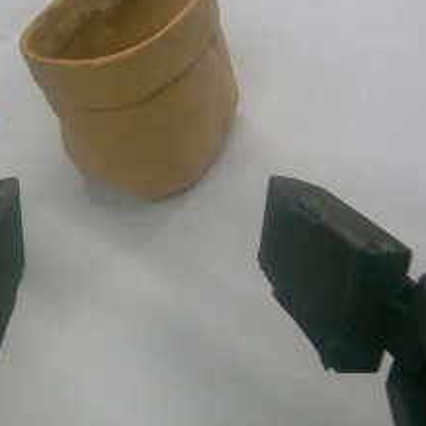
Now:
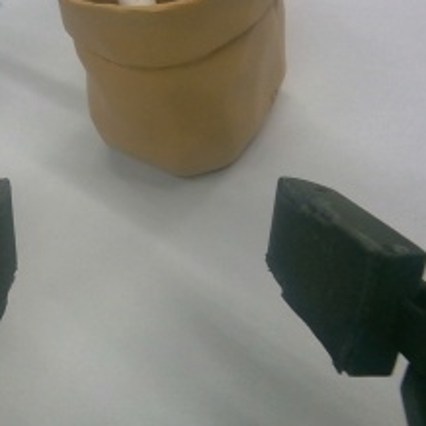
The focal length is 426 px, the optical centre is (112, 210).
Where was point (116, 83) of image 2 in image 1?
[81, 122]
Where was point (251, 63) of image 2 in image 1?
[198, 97]
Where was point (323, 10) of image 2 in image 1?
[279, 38]
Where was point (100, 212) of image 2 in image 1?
[80, 236]
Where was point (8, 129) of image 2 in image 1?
out of view
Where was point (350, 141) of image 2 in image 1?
[302, 158]
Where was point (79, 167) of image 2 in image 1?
[61, 196]
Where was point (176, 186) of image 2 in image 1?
[148, 208]
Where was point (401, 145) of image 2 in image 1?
[348, 158]
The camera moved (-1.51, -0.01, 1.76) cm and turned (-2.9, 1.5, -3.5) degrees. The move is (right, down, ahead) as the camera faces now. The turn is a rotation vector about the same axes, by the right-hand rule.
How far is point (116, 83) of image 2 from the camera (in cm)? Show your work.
Same point in image 1: (81, 122)
Lens distortion: small
Corrected for the turn = (81, 122) rotated by (2.9, -1.5, 3.5) degrees = (76, 97)
Shift in x = 76 - 116 = -40 px
Pixels from centre = 76 - 112 = -36 px
Depth = (focal length * move right - pixels from centre * move ahead) / shift = (426 * (-1.51) - (-36) * 1.76) / (-40) = (-643.26 - (-63.36)) / (-40) = -579.9 / (-40) = 14.5 cm
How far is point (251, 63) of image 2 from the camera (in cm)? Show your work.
Same point in image 1: (198, 97)
Lens distortion: small
Corrected for the turn = (198, 97) rotated by (2.9, -1.5, 3.5) degrees = (195, 79)
Shift in x = 195 - 251 = -56 px
Pixels from centre = 195 - 112 = 83 px
Depth = (focal length * move right - pixels from centre * move ahead) / shift = (426 * (-1.51) - 83 * 1.76) / (-56) = (-643.26 - 146.08) / (-56) = -789.34 / (-56) = 14.1 cm
